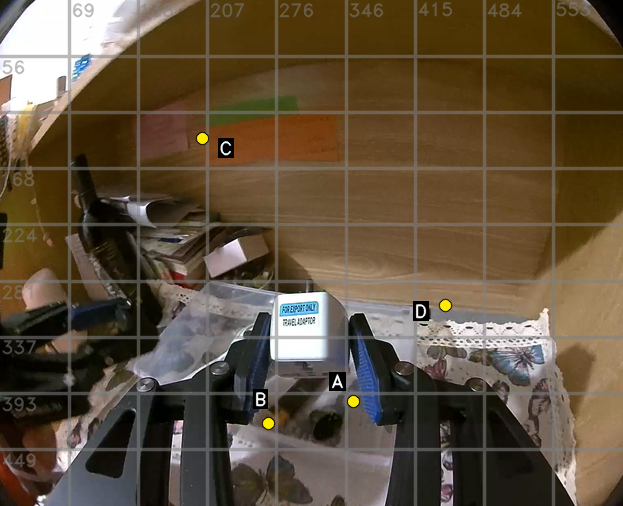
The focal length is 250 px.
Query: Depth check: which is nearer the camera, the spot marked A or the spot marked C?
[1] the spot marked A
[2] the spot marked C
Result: 1
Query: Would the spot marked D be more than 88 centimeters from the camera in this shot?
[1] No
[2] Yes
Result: 1
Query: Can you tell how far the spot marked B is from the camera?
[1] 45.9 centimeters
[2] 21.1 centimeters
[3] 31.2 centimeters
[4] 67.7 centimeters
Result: 2
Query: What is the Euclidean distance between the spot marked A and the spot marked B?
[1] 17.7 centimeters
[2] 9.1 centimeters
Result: 2
